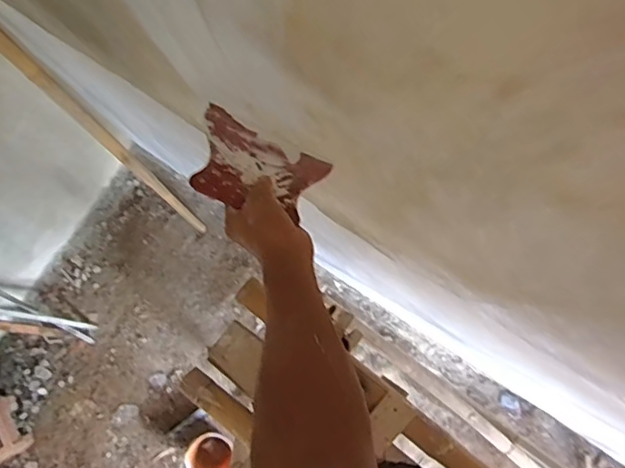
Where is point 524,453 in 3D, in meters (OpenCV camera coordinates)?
(0.801, 0.832, 1.950)

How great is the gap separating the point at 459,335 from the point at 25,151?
1961 millimetres

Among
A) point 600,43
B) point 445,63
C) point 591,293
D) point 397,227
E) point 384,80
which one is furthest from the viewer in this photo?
point 397,227

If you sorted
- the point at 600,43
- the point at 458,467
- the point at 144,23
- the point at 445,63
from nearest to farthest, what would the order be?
the point at 600,43
the point at 445,63
the point at 144,23
the point at 458,467

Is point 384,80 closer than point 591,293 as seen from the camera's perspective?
Yes

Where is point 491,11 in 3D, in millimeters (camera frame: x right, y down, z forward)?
(111, -139, 322)

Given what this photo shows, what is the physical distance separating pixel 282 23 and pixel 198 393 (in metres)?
0.922

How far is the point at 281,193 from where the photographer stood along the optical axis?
605mm

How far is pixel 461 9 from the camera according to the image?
1.104ft

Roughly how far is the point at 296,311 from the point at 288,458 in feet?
0.442

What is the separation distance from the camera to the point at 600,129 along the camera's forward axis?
1.191 feet

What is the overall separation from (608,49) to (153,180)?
247.8 centimetres

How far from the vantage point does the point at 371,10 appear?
403mm

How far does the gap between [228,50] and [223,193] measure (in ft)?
0.729

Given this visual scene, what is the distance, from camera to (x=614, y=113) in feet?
1.114

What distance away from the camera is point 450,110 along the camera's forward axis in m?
0.469

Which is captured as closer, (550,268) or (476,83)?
(476,83)

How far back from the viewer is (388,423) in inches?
46.81

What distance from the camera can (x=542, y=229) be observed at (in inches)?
23.32

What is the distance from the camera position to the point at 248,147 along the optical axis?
62.2 cm

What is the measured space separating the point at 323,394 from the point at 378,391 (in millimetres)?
837

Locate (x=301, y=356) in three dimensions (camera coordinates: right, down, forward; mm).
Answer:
(-9, 101, 422)

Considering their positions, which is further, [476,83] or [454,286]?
[454,286]
